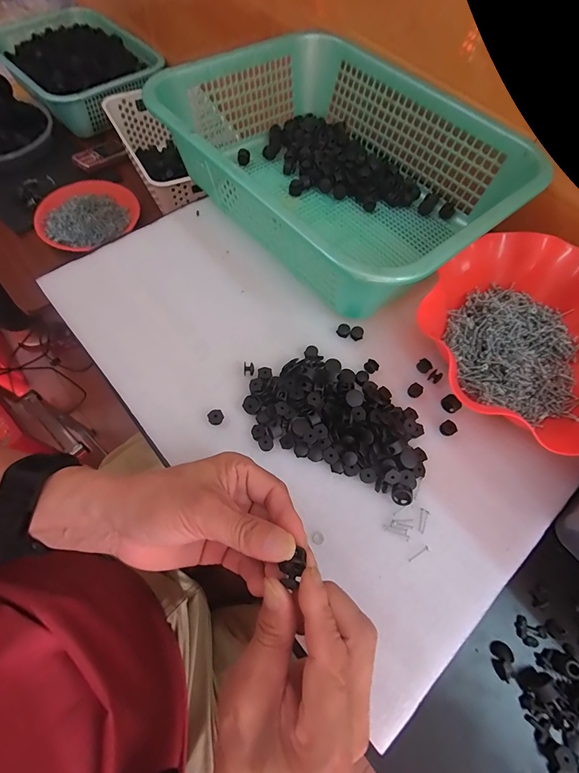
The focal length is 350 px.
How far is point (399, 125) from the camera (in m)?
0.36
